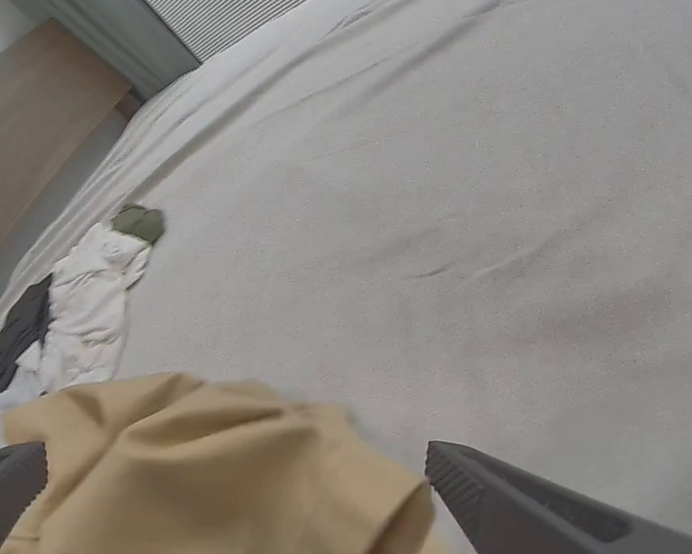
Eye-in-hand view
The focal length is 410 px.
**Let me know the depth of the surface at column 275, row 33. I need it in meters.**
0.855 meters.

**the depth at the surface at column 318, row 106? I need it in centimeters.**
45.6 centimeters.

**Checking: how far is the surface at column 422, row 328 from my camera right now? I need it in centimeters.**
22.4 centimeters.

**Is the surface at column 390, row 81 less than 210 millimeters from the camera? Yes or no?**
No.

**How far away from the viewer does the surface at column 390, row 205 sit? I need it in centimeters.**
29.4 centimeters.

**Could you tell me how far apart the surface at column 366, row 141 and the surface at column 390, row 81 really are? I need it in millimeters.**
95 millimeters.

